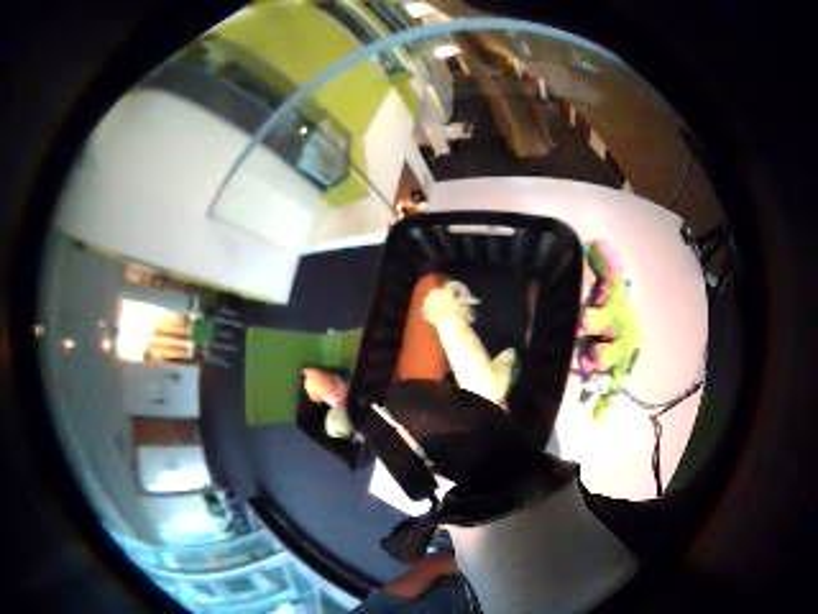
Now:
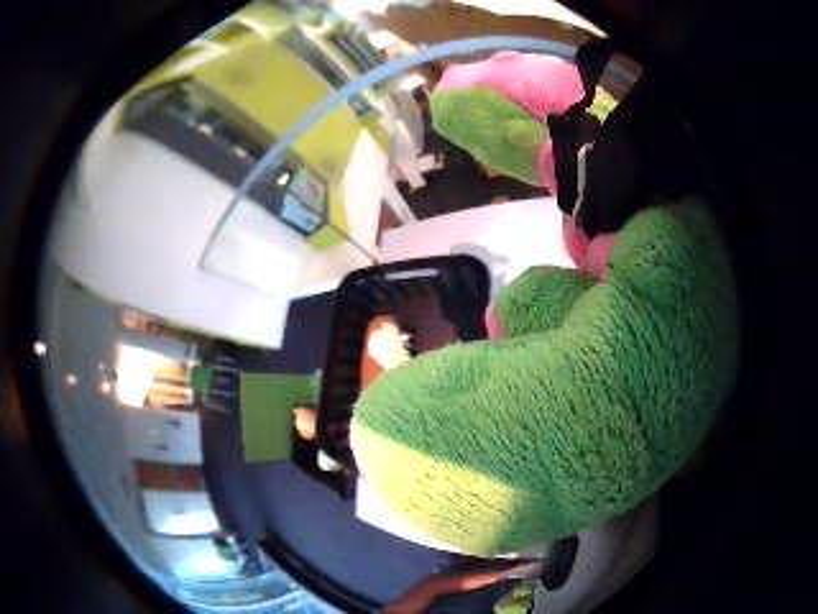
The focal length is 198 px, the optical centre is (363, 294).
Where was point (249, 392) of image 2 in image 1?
[255, 349]
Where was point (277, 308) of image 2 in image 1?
[287, 262]
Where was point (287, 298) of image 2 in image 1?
[298, 252]
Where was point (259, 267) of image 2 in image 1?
[271, 219]
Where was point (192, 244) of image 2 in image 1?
[201, 191]
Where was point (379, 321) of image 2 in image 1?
[434, 279]
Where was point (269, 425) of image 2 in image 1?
[275, 385]
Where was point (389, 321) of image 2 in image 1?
[450, 280]
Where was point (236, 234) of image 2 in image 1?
[248, 183]
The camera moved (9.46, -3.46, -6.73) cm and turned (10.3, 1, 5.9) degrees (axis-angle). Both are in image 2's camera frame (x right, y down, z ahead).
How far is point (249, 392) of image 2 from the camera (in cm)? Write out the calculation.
Match in image 1: (255, 349)
Lens distortion: too large to triangulate
Depth by eye ≈ 71.9 cm
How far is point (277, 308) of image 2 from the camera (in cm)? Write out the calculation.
Match in image 1: (287, 262)
Lens distortion: small
Corrected for the turn = (287, 262) rotated by (-10.3, -1, -5.9) degrees = (283, 306)
Disparity in x = 283 - 277 = 6 px, too small to triangulate
Depth by eye ≈ 202.1 cm
